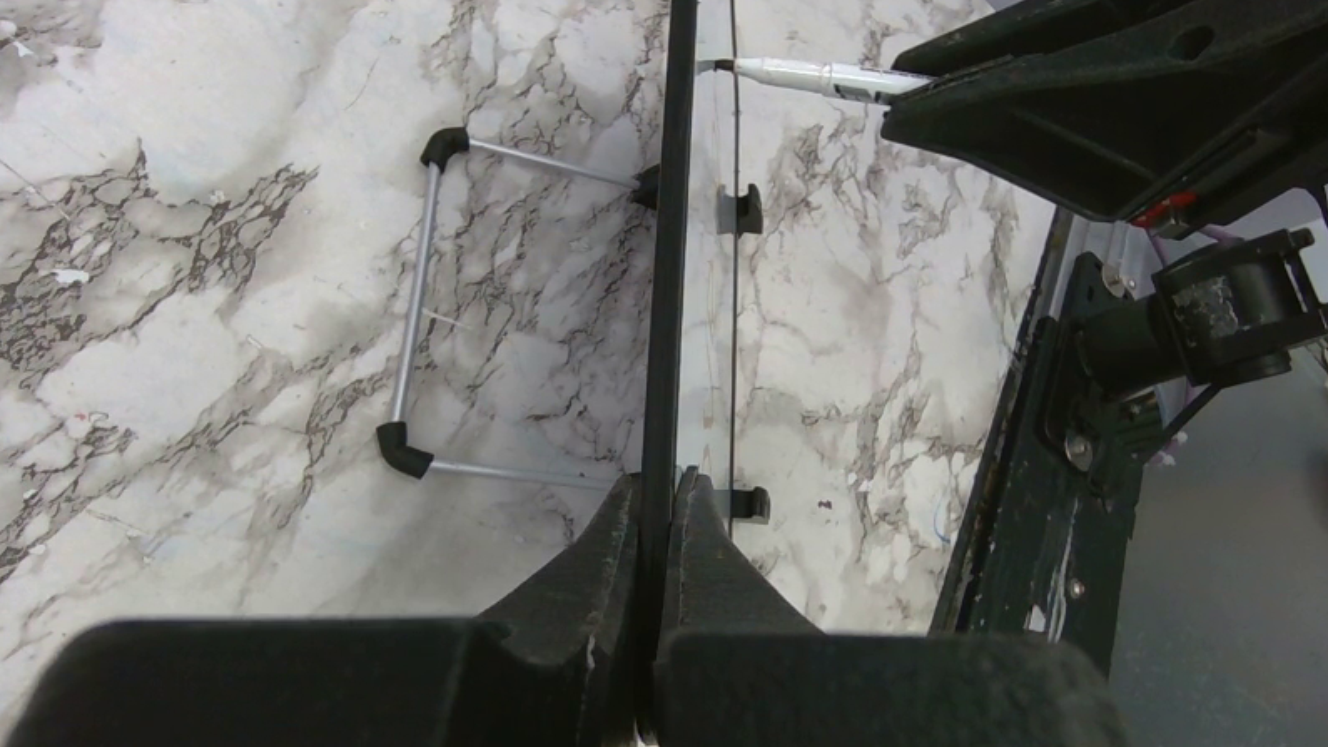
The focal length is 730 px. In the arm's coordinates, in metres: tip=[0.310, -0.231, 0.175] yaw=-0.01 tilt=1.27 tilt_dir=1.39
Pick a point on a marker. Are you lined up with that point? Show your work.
Marker: at (847, 82)
Where the gripper would land if it went straight down: (477, 575)
Offset right in the picture ≈ 0.061 m
Offset up in the picture ≈ 0.133 m
Picture right, in the arm's axes = (cos(yaw), sin(yaw)) = (cos(-0.01), sin(-0.01)) = (1.000, -0.010)
Picture up, in the arm's axes = (-sin(yaw), cos(yaw)) = (0.010, 1.000)
Move = offset right · picture right + offset up · picture up = 0.061 · (1.000, -0.010) + 0.133 · (0.010, 1.000) = (0.062, 0.132) m
New position = tip + move = (0.310, -0.231) + (0.062, 0.132) = (0.372, -0.099) m
Distance to move = √(0.062² + 0.132²) = 0.146 m
Lined up (within 0.02 m)? 0.146 ≥ 0.02, so no
